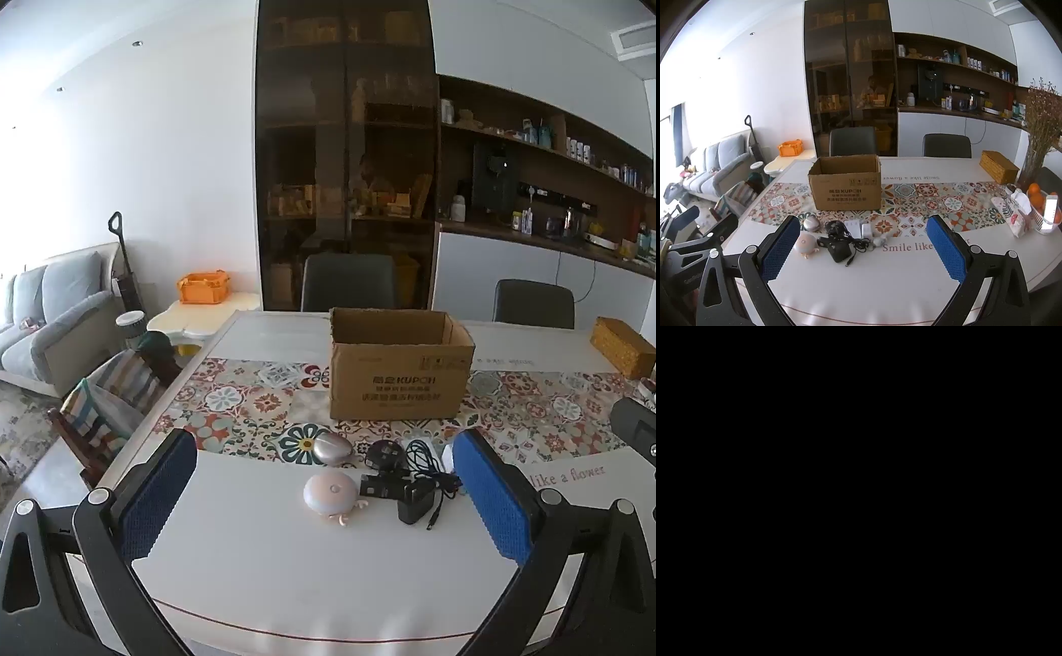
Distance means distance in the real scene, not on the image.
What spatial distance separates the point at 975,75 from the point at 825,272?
2176 mm

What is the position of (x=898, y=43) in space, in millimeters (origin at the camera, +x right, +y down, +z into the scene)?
(370, -1353, 1163)

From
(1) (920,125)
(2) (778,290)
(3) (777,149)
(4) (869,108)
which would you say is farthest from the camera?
(3) (777,149)

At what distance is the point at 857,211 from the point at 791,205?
279 millimetres

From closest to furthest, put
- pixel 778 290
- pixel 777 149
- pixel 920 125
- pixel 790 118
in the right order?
pixel 778 290 < pixel 920 125 < pixel 790 118 < pixel 777 149

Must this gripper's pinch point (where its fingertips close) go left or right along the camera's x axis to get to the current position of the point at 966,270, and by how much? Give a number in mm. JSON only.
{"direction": "right", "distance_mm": 52}

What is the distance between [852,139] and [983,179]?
97.5cm

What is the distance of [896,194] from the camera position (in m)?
0.605

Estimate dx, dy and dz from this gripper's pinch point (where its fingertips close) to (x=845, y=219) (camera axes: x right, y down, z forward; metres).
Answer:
(-0.059, 0.121, 0.372)

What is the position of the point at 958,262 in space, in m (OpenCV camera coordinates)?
(0.053, 0.050, 0.063)

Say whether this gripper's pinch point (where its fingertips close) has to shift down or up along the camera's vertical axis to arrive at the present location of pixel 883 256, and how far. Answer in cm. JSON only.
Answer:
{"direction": "down", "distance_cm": 18.8}

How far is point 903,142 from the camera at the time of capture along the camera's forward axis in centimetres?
131.8

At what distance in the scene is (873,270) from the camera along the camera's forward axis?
334 mm

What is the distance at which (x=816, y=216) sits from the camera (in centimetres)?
51.5

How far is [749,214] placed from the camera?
1.687ft

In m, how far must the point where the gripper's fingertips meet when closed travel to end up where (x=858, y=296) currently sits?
0.285

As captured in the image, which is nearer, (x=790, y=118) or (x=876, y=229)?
(x=876, y=229)

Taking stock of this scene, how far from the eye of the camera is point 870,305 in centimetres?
24.9

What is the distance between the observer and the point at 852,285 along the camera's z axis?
297 millimetres

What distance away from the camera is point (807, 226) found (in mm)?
446

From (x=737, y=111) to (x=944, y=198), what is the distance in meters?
2.861

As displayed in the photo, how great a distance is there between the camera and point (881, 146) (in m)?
1.561

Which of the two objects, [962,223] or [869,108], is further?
[869,108]

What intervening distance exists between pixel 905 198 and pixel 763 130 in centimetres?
218.7

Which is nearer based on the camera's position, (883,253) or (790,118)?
(883,253)

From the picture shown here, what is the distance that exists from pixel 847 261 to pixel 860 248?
0.173 feet

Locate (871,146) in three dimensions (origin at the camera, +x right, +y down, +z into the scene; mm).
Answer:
(66, -206, 1222)
